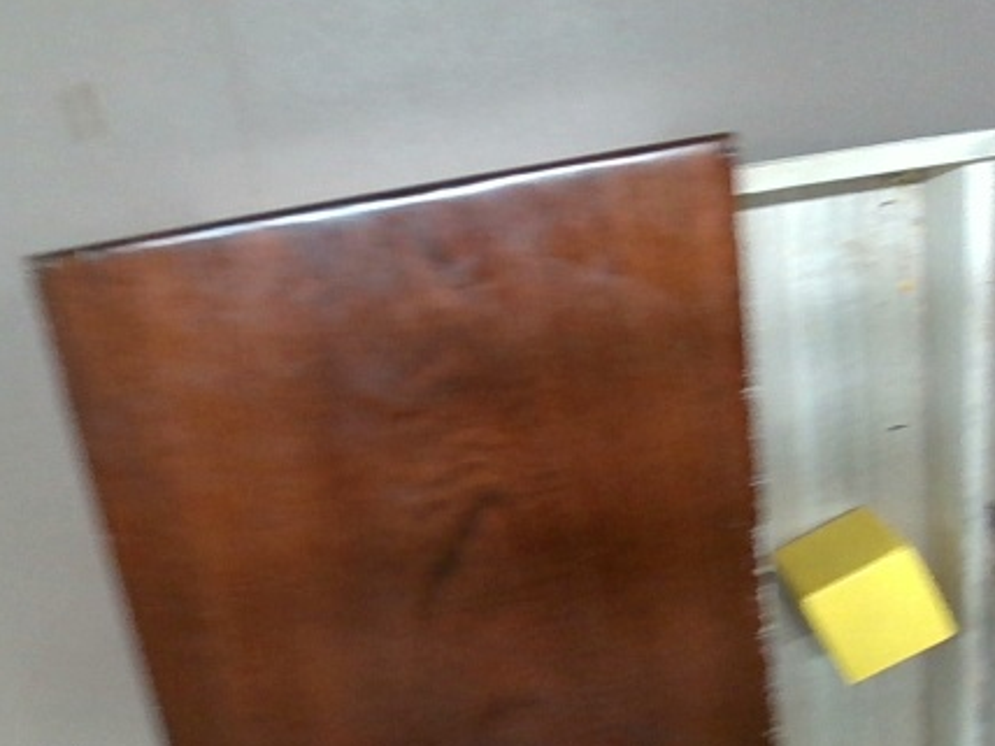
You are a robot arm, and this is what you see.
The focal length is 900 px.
Can the hand, opened 2 centimetres, get around the yellow block? Write 1 for yes and 0 for no.

0

Estimate the distance from the camera to the yellow block. (Unit: cm) Tell me briefly.

Roughly 38.0 centimetres.

